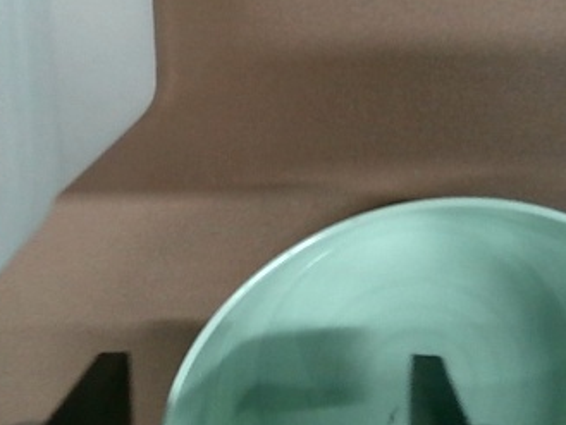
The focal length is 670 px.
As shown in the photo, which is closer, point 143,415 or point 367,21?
point 367,21

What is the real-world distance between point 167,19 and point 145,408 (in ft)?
0.335

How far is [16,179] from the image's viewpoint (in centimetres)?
7.0

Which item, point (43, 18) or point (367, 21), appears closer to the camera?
point (43, 18)

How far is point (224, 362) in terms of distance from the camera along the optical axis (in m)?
0.165

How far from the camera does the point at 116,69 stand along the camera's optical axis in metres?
0.115

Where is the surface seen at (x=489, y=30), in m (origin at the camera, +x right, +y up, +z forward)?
(0.051, 0.045, 0.158)

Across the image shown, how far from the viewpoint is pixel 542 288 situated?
0.558 ft

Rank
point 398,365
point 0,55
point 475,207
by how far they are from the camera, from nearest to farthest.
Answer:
point 0,55, point 475,207, point 398,365

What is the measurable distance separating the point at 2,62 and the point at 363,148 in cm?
11.1

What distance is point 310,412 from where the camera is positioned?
18.1 centimetres

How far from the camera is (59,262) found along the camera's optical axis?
0.175 meters

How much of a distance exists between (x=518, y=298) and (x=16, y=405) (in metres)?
0.135

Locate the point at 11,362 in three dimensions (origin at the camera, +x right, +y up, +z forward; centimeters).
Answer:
(-7.1, -3.9, 18.2)

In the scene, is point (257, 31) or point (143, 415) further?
point (143, 415)

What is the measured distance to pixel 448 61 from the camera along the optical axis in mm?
161

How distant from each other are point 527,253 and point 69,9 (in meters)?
0.128

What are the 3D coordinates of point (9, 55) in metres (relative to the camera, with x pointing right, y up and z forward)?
(-0.027, 0.016, 0.066)

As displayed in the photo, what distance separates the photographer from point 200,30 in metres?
0.161

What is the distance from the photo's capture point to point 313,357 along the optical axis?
178 mm

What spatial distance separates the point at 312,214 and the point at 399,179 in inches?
0.94

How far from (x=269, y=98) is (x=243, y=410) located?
8.0 centimetres

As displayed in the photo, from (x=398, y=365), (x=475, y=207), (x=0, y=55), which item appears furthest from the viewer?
(x=398, y=365)
